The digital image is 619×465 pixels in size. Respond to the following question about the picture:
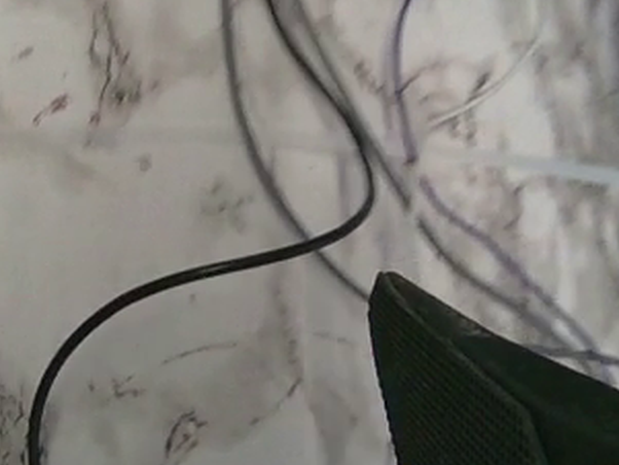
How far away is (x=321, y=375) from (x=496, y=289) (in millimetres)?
73

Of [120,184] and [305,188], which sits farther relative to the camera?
[305,188]

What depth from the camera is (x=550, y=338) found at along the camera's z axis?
286mm

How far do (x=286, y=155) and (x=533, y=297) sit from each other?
10.5 cm

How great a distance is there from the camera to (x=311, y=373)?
0.229 meters

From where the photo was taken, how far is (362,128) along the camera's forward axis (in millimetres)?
246

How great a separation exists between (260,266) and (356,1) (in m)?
0.088

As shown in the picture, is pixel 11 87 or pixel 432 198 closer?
pixel 11 87

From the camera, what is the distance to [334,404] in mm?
233

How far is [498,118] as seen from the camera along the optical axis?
0.280 meters

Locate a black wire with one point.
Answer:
[369, 200]

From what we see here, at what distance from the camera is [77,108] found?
7.65 inches

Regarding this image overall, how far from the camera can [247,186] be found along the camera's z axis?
0.221 metres

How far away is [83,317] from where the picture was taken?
19.2cm

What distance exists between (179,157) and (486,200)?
0.364 feet

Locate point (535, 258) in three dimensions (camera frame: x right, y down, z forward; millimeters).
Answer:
(74, 8, 285)

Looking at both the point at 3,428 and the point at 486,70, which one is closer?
the point at 3,428

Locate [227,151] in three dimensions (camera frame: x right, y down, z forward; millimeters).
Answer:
(-22, -22, 218)
